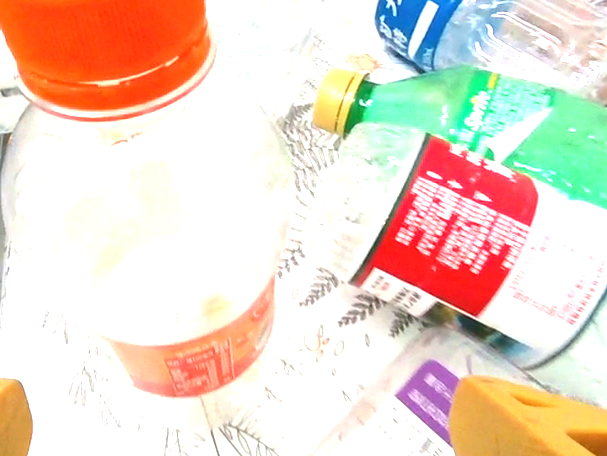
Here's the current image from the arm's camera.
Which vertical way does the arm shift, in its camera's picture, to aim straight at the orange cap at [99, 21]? Up
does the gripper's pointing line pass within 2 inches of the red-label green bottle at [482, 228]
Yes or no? No
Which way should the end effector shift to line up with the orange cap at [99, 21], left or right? Left
